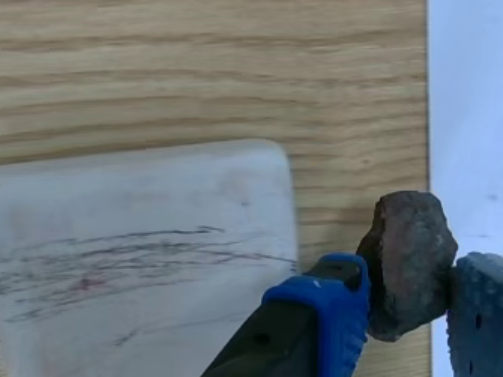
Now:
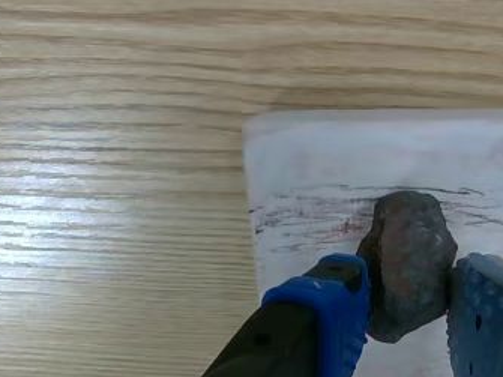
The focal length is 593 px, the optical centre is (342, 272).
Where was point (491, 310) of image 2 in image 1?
on the gripper
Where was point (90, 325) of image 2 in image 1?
out of view
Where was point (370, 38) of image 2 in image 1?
[54, 97]
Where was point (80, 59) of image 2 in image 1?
out of view
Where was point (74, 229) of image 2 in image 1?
out of view
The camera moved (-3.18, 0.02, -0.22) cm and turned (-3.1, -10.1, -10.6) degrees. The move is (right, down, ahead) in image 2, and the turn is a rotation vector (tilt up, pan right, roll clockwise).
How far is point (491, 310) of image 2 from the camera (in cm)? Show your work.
Same point in image 1: it moves with the camera, so can't triangulate
Depth by eye ≈ 12.7 cm
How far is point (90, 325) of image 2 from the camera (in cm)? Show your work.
Same point in image 1: out of view, so can't triangulate
Depth by eye ≈ 16.0 cm
